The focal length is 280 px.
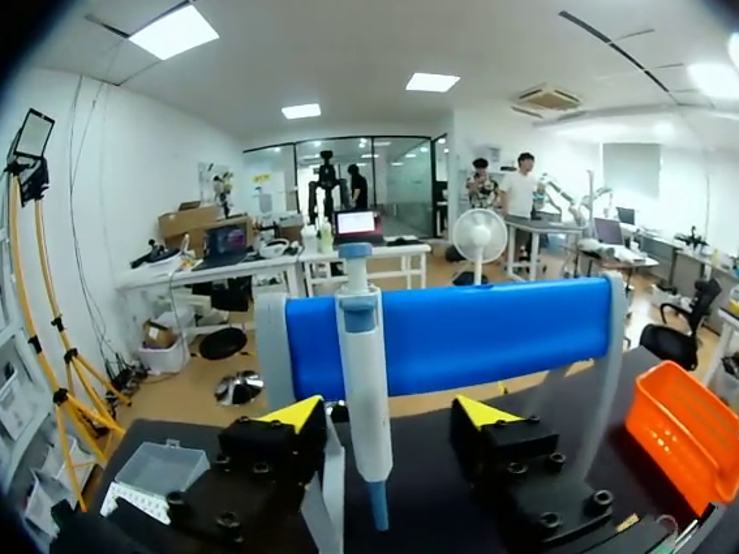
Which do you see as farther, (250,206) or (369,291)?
(250,206)

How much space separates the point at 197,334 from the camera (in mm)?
2117

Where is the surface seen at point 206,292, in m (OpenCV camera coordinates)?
(-1.769, 0.140, 2.631)

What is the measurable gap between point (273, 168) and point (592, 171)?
18.095 feet

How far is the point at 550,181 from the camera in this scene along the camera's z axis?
2108 millimetres

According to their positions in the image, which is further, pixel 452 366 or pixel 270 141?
pixel 270 141

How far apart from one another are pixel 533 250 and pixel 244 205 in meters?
5.225

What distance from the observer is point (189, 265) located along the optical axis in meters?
1.686

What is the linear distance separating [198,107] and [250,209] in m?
2.725

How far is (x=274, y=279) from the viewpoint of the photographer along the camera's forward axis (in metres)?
3.324

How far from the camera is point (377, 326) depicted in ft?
0.456

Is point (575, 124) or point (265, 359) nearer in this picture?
point (265, 359)

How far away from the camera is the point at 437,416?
385mm

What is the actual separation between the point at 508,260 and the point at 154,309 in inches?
162.82

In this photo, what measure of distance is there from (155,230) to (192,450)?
120.62 inches

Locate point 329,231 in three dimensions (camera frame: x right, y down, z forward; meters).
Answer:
(-0.245, -0.277, 1.653)

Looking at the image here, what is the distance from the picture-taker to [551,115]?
10.908 ft

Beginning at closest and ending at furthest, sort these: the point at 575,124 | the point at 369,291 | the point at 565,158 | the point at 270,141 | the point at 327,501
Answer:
the point at 369,291, the point at 327,501, the point at 575,124, the point at 565,158, the point at 270,141

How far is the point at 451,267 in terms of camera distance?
3771 mm

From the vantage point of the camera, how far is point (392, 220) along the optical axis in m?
5.834

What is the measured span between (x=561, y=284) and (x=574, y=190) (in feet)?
19.710

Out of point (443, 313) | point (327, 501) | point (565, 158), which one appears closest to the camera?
point (443, 313)

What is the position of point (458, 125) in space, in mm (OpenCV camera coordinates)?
(1450, -2600, 4035)
